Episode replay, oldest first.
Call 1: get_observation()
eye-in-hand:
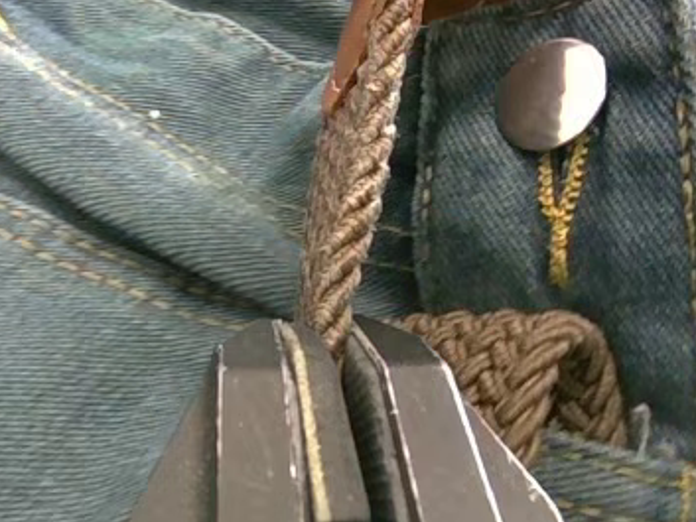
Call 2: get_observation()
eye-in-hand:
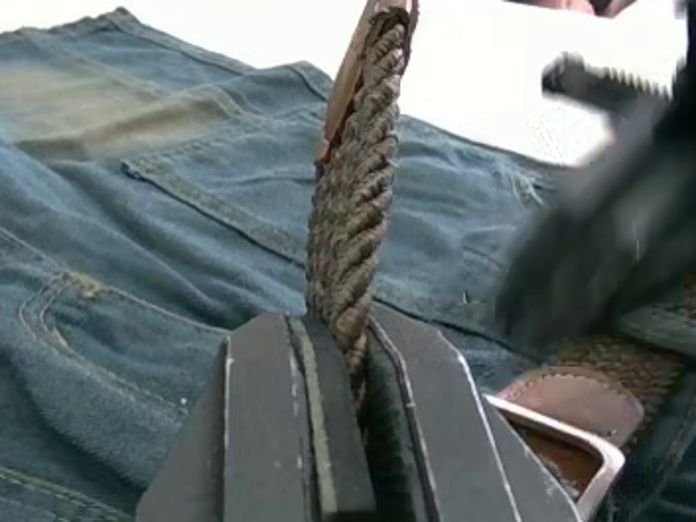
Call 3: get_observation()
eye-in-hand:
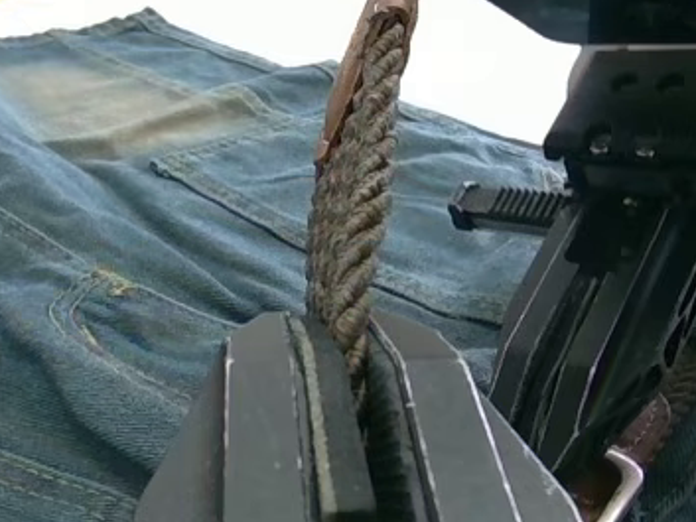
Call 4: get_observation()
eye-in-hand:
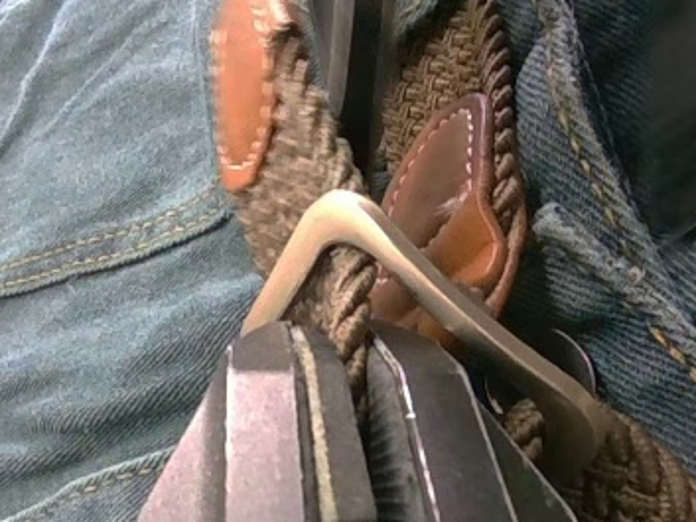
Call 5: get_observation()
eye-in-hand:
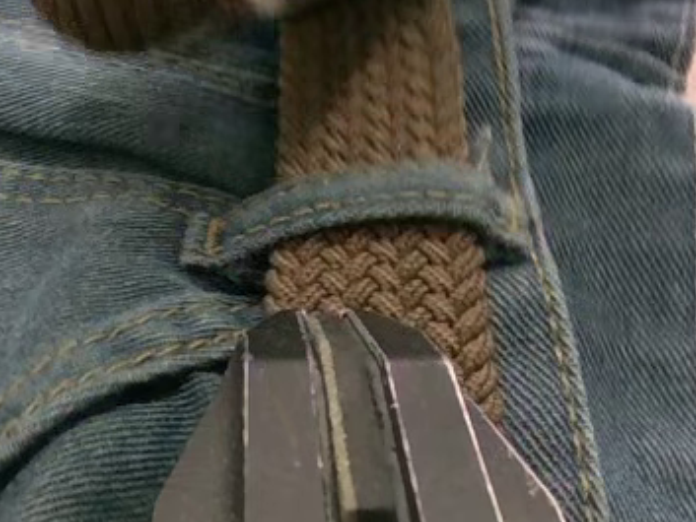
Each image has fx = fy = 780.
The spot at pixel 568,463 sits nine centimetres from the camera.
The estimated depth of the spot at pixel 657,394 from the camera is eleven centimetres.
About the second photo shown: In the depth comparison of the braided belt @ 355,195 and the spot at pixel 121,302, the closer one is the braided belt @ 355,195.
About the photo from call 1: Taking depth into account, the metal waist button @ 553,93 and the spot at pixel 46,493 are ten centimetres apart.
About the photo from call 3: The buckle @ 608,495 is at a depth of eighteen centimetres.
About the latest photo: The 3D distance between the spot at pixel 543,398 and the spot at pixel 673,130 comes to six centimetres.
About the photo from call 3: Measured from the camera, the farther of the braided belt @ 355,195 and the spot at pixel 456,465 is the braided belt @ 355,195.
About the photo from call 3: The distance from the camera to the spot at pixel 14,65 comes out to forty-seven centimetres.
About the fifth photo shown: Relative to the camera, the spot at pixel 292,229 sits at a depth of eleven centimetres.
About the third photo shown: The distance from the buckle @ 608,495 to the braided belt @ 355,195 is twelve centimetres.
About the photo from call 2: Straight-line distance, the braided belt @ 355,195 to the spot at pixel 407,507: four centimetres.
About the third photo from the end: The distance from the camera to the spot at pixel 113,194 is thirty-three centimetres.
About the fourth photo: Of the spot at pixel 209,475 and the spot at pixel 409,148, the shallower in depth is the spot at pixel 209,475.
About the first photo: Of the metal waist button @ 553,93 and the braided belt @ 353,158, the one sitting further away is the metal waist button.
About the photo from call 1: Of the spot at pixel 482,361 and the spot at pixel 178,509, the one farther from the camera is the spot at pixel 482,361.
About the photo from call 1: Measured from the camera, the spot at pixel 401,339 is eight centimetres away.
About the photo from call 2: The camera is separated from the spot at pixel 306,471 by six centimetres.
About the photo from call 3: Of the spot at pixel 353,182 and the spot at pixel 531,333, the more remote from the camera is the spot at pixel 531,333.
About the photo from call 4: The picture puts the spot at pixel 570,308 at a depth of eleven centimetres.
